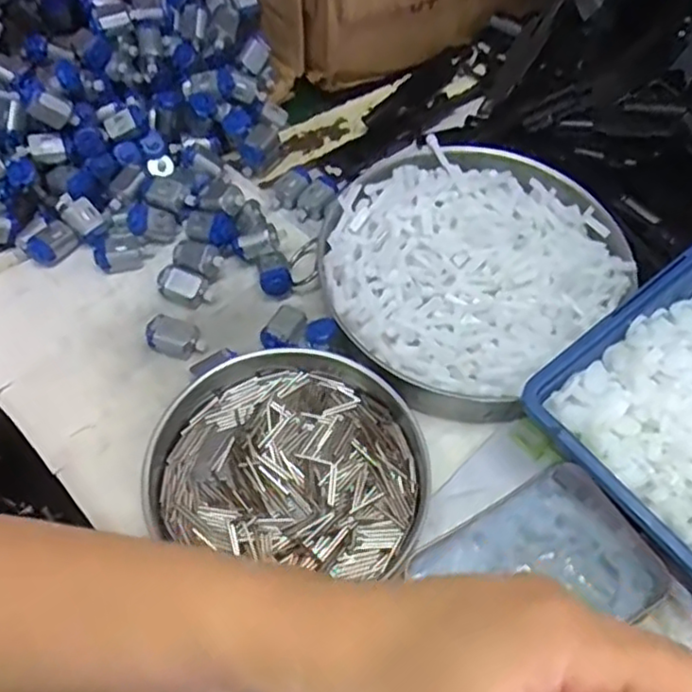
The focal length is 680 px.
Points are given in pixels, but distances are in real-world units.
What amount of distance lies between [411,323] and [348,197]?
8.9 cm

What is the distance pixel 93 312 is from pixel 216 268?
0.251ft

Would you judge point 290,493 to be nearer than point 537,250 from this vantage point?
Yes

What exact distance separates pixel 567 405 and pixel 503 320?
0.223 ft

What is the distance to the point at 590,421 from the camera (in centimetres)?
31.3

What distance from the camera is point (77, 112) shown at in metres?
0.423

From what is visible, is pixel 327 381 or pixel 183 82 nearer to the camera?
pixel 327 381

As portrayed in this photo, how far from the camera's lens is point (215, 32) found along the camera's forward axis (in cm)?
48.2

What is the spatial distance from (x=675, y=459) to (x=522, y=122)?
0.820 feet

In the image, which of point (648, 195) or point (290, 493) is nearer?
point (290, 493)

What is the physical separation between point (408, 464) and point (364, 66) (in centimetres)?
31.9

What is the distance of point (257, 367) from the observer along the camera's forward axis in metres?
0.372

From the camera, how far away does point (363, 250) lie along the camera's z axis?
1.332 ft

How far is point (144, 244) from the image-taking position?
41.8 cm

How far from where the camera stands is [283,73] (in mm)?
512

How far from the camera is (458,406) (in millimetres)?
368

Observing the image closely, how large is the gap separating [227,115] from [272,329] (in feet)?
0.552

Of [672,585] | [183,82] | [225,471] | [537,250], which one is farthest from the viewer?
[183,82]

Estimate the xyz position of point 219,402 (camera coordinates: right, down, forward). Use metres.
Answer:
(-0.068, 0.030, 0.367)

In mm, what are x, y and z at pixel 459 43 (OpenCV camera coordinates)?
(92, -244, 548)

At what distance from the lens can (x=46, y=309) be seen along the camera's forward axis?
15.84 inches

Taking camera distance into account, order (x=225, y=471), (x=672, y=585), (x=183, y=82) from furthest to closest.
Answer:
1. (x=183, y=82)
2. (x=225, y=471)
3. (x=672, y=585)

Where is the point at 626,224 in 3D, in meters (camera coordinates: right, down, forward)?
(0.168, -0.073, 0.409)
